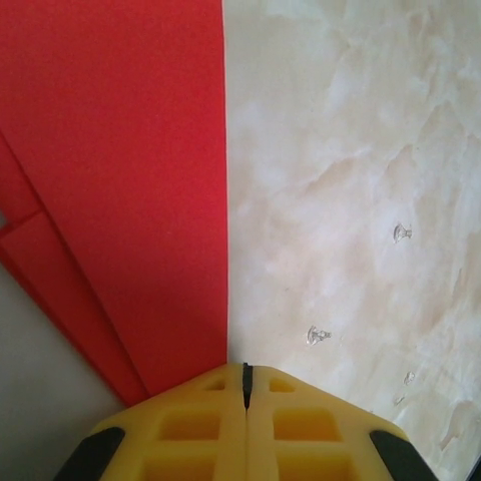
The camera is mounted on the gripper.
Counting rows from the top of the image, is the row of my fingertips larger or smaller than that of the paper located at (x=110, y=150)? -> larger
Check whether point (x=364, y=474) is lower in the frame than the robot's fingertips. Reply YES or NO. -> YES
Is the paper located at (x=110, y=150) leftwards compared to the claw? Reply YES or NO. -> YES
